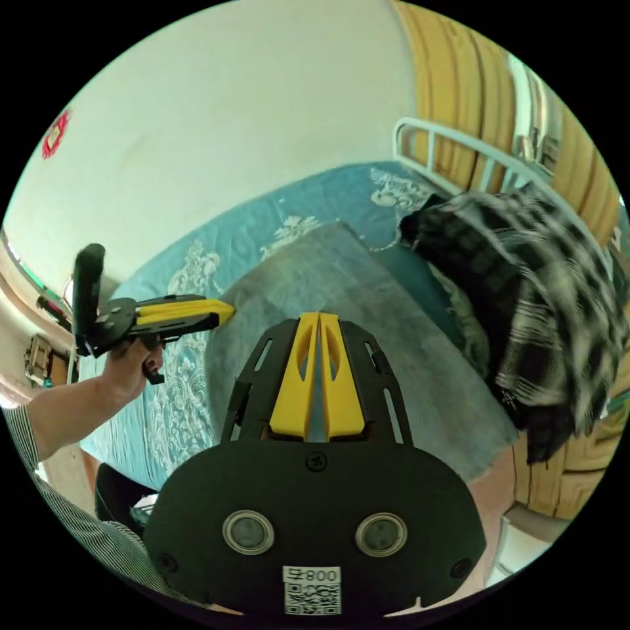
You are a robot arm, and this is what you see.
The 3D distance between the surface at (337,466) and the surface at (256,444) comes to 1 in.
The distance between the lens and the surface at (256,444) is 2 in.
